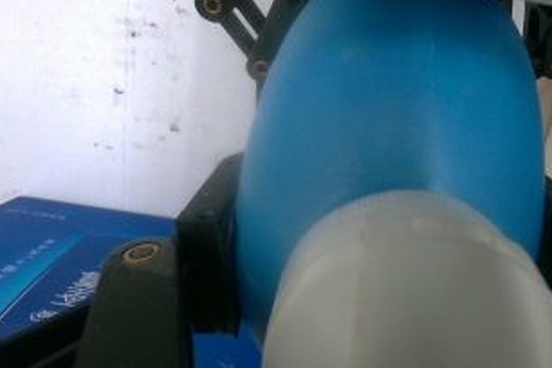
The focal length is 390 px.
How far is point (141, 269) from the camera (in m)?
0.065
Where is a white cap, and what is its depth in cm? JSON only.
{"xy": [412, 291], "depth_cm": 5.0}
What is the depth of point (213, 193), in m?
0.082
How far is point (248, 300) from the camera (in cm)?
7.7
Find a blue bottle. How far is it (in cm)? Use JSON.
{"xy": [399, 105], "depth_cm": 6.8}
